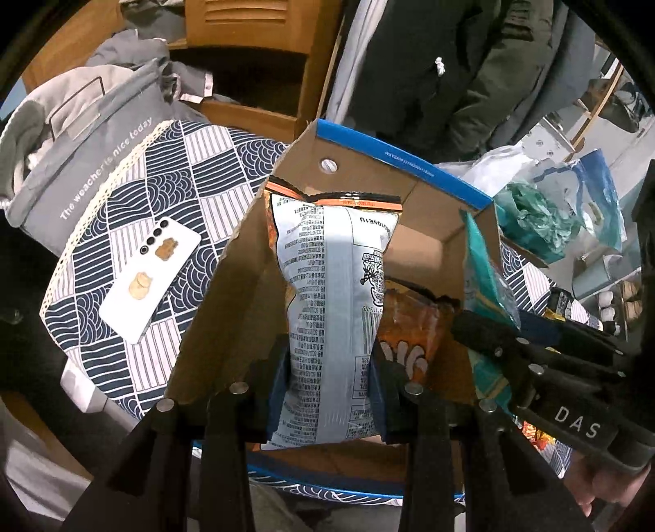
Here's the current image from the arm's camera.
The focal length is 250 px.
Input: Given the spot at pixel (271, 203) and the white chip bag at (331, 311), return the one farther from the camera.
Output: The spot at pixel (271, 203).
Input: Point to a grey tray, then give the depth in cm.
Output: Grey tray not found.
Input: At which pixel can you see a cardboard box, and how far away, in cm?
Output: (409, 179), 25.9 cm
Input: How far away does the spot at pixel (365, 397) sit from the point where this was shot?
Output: 9.7 cm.
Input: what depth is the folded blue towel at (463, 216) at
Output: Not in the image.
